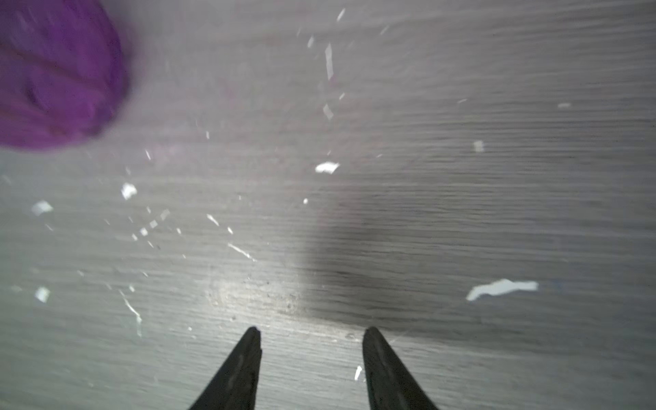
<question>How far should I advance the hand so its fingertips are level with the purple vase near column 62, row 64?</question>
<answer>0.089 m</answer>
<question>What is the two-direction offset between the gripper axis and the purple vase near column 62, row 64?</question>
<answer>Left by 0.140 m and up by 0.097 m</answer>
